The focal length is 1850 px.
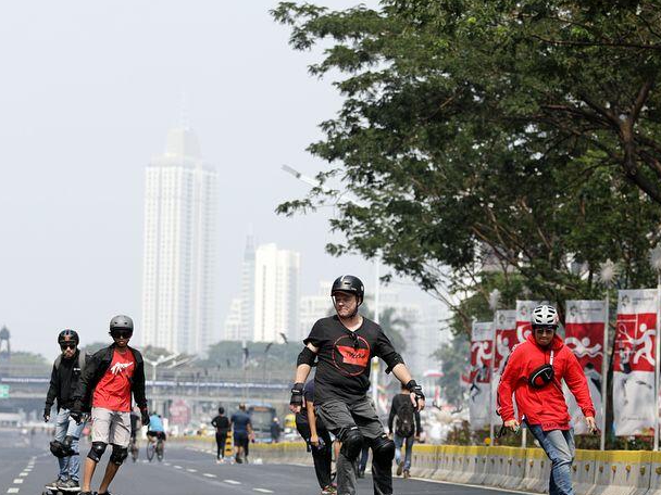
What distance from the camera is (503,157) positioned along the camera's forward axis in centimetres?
3592

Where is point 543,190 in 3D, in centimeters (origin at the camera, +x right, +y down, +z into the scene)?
(432, -116, 3756)

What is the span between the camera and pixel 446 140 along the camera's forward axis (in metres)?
34.2

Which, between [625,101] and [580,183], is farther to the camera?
[580,183]

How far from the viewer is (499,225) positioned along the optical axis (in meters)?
42.6

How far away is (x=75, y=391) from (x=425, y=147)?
19038 mm

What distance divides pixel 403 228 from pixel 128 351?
2459 cm

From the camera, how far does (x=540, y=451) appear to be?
29.6 meters

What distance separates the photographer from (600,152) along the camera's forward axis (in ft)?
129

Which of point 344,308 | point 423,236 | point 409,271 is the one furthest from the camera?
point 409,271

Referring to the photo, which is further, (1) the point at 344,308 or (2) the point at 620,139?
(2) the point at 620,139

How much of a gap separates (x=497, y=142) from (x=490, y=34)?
9.51 metres

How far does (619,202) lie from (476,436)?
7969 millimetres

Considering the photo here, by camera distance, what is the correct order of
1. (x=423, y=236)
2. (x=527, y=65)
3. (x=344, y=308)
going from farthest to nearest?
(x=423, y=236)
(x=527, y=65)
(x=344, y=308)

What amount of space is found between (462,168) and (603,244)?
3916 mm

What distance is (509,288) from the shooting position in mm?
48597

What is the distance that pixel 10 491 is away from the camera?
25174 millimetres

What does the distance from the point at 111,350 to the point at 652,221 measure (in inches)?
1036

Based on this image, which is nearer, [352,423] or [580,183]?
[352,423]

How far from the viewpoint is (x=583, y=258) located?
43.8 meters

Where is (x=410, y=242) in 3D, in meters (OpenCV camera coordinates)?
(1.96, -0.12, 45.17)

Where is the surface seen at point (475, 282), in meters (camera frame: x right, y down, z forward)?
(4.12, 1.00, 52.41)

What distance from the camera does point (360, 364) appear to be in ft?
48.4
